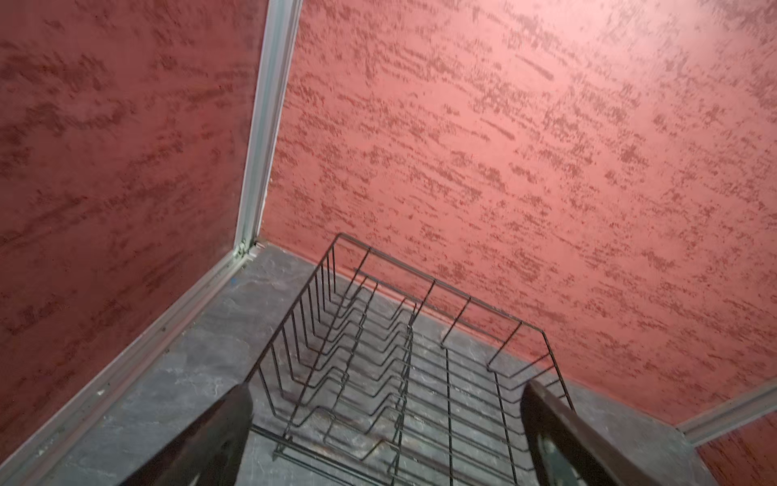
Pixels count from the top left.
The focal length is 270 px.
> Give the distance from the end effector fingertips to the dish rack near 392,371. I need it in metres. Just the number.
0.416
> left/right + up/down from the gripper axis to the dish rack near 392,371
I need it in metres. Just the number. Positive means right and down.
(0.013, 0.319)
